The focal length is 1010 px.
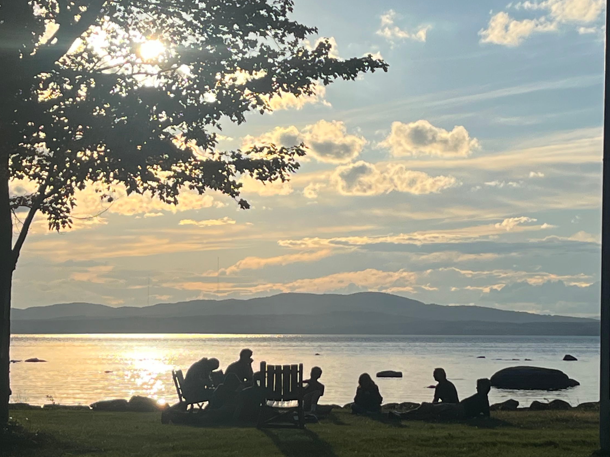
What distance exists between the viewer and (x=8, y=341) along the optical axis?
22.7 metres

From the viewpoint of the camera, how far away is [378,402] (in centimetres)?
2506

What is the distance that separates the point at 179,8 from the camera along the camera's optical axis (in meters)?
18.9

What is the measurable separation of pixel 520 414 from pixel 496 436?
6054 millimetres

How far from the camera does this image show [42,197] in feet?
74.7

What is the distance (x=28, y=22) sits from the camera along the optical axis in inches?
703

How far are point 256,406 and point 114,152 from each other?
24.5 feet

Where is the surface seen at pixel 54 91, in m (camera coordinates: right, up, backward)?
(-4.31, 2.38, -17.85)

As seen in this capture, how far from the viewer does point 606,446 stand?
53.1 feet

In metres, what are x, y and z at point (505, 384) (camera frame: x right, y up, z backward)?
(12.22, -9.51, -60.91)

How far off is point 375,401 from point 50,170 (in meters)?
10.3

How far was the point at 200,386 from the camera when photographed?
920 inches

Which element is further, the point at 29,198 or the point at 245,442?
the point at 29,198

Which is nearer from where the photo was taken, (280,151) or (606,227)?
(606,227)

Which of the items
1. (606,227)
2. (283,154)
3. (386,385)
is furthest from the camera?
(386,385)

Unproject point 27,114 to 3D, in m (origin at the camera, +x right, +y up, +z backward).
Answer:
(-4.54, 1.89, -17.06)

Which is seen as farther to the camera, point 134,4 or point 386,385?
point 386,385

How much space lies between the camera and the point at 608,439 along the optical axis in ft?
53.0

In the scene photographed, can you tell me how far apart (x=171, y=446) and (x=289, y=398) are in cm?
500

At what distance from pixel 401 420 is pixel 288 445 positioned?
615 centimetres

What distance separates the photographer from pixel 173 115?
17562 millimetres

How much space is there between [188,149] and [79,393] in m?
34.6

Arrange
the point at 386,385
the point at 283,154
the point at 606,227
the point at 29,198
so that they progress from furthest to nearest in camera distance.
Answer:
the point at 386,385 > the point at 29,198 > the point at 283,154 > the point at 606,227
